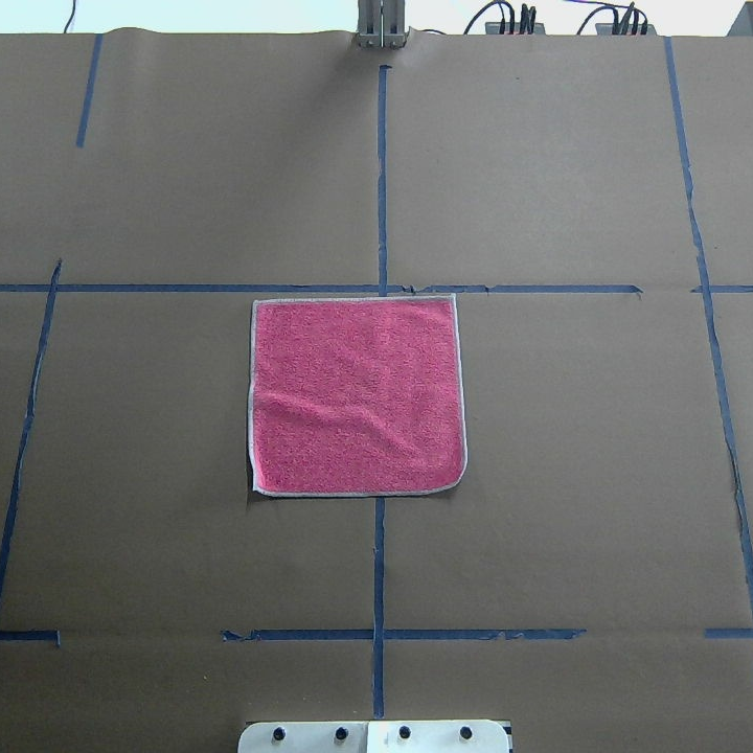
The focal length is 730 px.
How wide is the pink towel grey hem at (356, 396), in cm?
24.7
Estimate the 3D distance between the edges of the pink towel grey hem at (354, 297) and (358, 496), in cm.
24.0
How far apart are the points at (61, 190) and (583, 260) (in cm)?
67.1
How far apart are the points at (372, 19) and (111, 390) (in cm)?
59.7
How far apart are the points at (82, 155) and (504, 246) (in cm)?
56.8
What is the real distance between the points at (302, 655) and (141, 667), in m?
0.162
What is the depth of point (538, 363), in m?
0.863
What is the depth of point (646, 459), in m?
0.826
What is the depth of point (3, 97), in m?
0.991
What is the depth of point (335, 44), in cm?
102.7
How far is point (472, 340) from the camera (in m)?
0.875
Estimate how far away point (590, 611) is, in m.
0.766
